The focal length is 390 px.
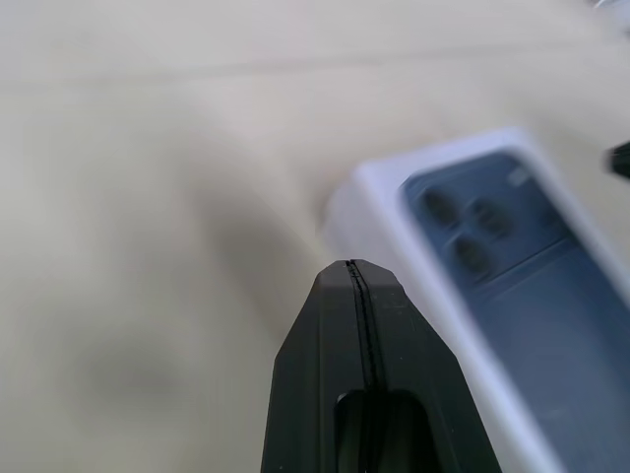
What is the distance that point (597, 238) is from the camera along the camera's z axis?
0.154 metres

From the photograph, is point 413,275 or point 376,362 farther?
point 413,275

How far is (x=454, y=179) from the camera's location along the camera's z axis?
14.0 cm

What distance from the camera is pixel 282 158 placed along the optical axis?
175mm

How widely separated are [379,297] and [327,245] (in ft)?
0.275

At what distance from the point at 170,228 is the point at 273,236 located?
38 millimetres

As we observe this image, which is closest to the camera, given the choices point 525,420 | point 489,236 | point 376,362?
point 376,362

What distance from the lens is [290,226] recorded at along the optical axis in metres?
0.157

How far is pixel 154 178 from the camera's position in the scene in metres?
0.150

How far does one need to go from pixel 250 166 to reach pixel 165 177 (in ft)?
0.115

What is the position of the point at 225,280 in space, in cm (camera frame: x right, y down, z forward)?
(-3.1, 1.5, 13.7)

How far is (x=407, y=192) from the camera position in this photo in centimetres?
12.9

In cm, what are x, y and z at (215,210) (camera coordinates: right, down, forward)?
(-3.9, -1.1, 15.1)

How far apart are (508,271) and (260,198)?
96 mm

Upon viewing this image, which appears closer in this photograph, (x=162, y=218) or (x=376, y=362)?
(x=376, y=362)

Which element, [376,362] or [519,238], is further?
[519,238]

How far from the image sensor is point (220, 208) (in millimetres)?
152

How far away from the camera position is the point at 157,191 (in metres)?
0.148

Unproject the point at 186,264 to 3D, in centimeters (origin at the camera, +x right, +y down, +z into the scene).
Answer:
(-4.5, 0.9, 13.6)

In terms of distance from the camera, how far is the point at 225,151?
0.168 metres

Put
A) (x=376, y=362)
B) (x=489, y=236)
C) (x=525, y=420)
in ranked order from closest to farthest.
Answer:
(x=376, y=362) → (x=525, y=420) → (x=489, y=236)
